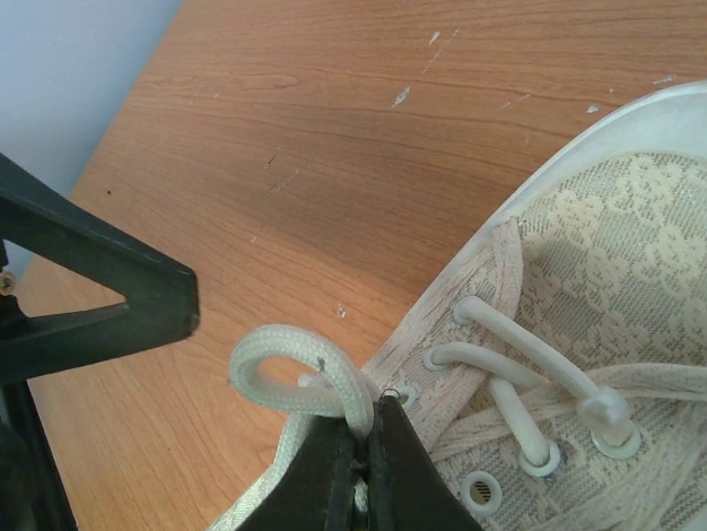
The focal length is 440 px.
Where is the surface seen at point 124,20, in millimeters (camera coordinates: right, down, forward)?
(-280, -299, 536)

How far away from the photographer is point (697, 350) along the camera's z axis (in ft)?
0.326

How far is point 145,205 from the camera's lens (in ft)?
1.264

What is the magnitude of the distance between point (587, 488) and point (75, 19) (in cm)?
64.6

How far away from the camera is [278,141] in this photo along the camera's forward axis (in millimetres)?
297

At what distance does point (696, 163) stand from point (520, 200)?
4.2 cm

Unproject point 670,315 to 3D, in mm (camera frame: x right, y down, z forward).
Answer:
(75, 12, 103)

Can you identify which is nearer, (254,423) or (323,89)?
(254,423)

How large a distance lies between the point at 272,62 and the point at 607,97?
25.1 centimetres

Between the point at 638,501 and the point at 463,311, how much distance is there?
0.176ft

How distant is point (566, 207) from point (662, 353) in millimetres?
43

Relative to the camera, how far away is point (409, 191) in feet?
0.704

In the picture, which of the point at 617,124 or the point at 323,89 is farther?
the point at 323,89

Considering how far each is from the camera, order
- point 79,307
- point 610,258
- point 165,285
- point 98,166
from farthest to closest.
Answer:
point 98,166
point 79,307
point 610,258
point 165,285

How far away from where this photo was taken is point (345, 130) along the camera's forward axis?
259 millimetres

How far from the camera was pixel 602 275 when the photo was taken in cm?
11.5

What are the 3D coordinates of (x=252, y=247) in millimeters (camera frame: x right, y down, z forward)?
(-62, -11, 272)

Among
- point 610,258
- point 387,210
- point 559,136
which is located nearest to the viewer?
point 610,258

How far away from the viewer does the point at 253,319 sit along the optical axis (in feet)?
0.817

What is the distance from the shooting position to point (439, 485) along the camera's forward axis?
58 millimetres

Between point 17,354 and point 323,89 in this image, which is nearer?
point 17,354

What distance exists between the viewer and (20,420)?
14.86 inches

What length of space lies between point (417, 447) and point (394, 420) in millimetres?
10
